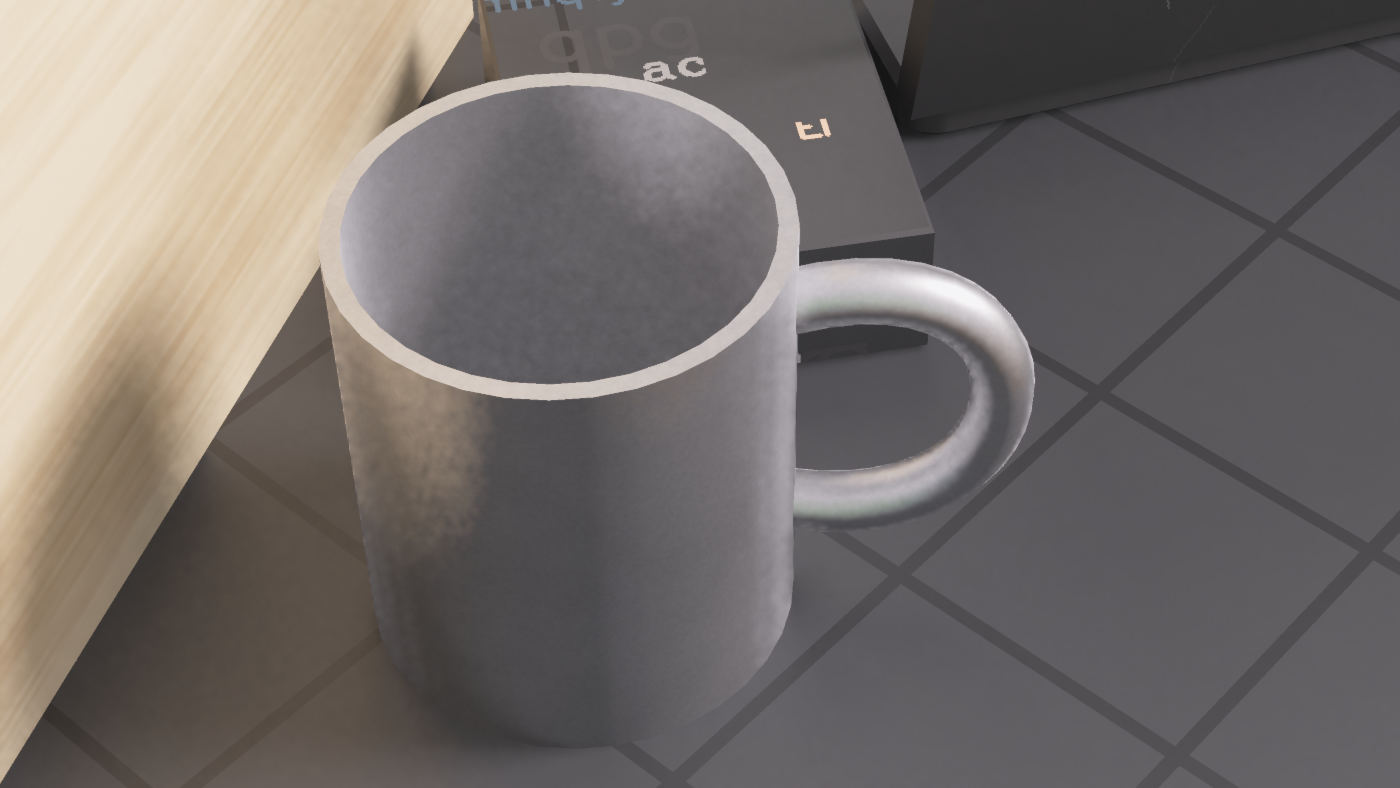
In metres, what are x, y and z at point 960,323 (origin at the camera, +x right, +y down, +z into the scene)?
(0.039, -0.010, 0.405)

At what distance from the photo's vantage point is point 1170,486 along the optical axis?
1.534ft

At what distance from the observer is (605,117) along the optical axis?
42.4cm

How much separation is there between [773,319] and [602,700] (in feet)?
0.235

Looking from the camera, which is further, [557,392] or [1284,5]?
[1284,5]

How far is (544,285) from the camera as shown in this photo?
45.0 cm

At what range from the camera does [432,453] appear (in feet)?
1.275

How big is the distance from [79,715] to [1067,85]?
223mm

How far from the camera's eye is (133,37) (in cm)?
41.5

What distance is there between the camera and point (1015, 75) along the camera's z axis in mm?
520

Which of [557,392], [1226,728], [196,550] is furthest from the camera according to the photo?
[196,550]

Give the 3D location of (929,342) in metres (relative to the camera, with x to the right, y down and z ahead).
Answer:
(0.041, -0.009, 0.492)

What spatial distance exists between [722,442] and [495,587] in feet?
0.137

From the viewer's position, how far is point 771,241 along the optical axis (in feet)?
1.344

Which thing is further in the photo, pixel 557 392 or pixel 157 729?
pixel 157 729

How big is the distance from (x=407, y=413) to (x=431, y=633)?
0.050m

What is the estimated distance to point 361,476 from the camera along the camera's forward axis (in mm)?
414

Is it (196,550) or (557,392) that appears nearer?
(557,392)

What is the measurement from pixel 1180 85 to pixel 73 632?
0.792ft

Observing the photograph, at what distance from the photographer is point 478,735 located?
1.421 feet

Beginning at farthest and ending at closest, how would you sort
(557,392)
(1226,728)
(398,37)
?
(398,37), (1226,728), (557,392)

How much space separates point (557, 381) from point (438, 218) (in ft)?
0.158

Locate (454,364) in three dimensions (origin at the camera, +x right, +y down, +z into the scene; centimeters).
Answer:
(-4.1, -0.5, 45.3)
